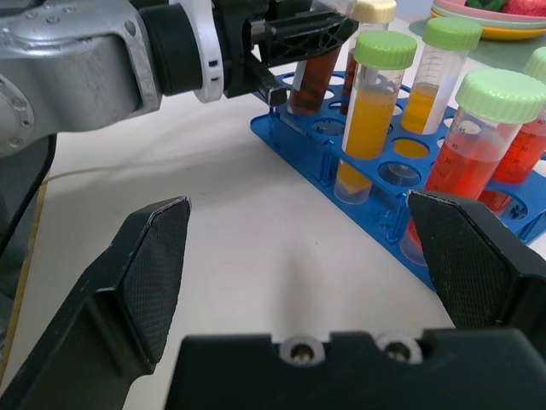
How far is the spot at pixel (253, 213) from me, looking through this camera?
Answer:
247 mm
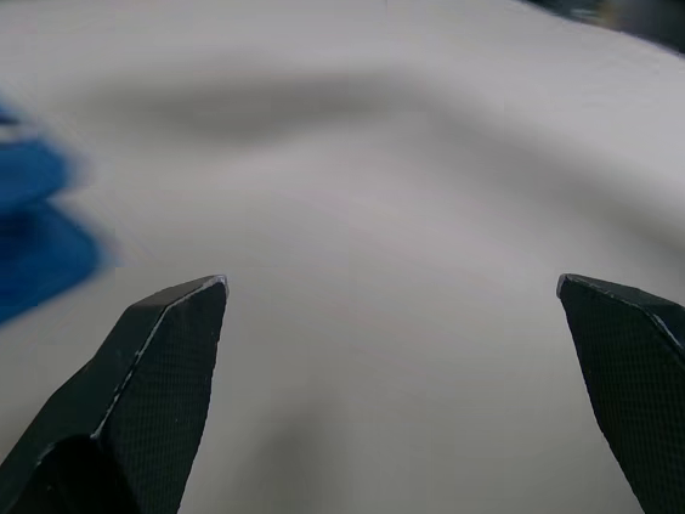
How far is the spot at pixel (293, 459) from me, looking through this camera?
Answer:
125 mm
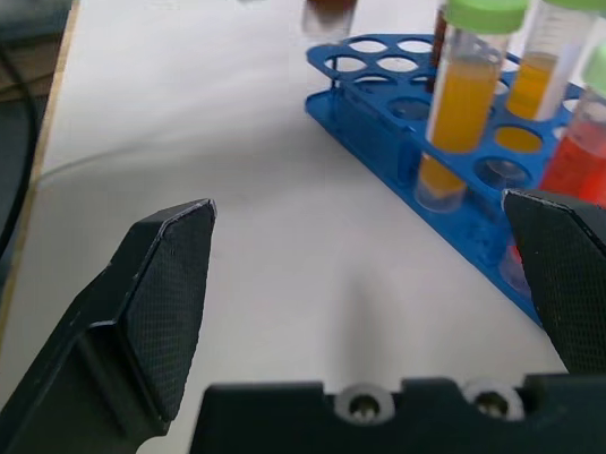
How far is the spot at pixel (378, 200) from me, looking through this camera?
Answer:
260 mm
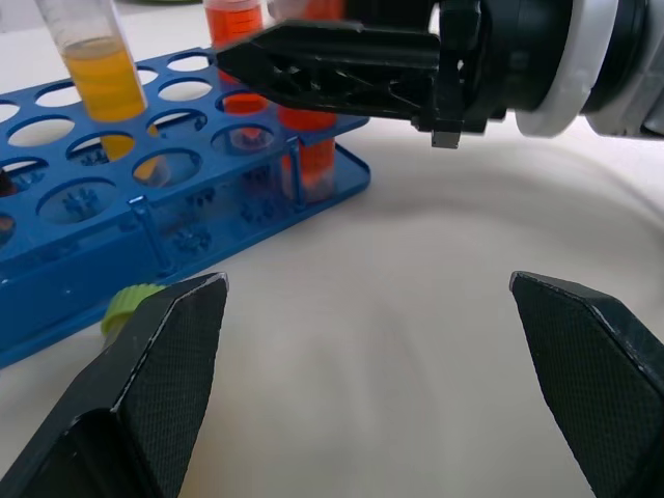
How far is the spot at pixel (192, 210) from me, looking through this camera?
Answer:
210 mm
